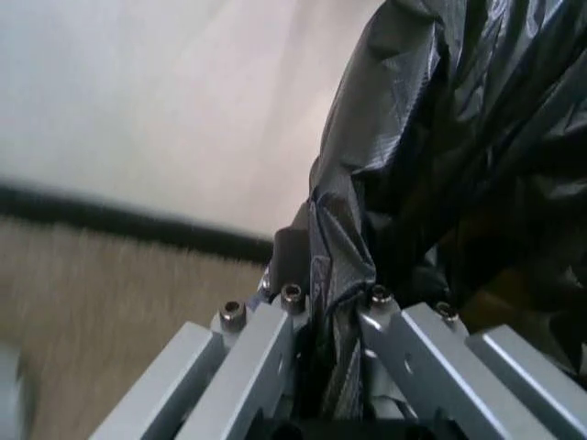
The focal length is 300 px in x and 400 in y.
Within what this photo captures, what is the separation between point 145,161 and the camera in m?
0.38

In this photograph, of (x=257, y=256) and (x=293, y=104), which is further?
(x=257, y=256)

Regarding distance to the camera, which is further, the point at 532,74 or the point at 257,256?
the point at 257,256

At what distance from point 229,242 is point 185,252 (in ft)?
0.23

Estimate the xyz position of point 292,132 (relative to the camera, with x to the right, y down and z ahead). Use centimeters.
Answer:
(0.1, -8.7, 38.9)

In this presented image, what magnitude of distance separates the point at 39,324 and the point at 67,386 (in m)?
0.07

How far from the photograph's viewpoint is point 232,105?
0.35m

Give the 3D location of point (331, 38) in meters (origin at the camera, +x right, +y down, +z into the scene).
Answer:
(0.044, -0.151, 0.325)

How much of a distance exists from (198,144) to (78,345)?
0.23 meters

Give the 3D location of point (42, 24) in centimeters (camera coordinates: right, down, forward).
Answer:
(-23.0, -13.7, 27.4)

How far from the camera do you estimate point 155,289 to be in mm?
427

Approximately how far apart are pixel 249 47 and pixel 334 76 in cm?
10.3

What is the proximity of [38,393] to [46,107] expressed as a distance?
0.23 metres

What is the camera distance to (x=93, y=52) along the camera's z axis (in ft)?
0.97

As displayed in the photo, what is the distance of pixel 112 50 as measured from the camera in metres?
0.30

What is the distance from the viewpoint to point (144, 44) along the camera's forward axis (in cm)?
29.8

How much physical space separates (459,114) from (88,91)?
1.151 feet

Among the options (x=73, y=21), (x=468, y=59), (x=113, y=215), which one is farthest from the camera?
(x=113, y=215)

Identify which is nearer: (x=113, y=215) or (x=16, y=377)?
(x=16, y=377)

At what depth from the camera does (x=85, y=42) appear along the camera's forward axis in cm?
28.8

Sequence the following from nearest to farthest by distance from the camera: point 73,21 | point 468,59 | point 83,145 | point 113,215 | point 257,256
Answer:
point 468,59, point 73,21, point 83,145, point 113,215, point 257,256

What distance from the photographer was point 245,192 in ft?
1.43

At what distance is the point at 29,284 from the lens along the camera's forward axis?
1.178 feet
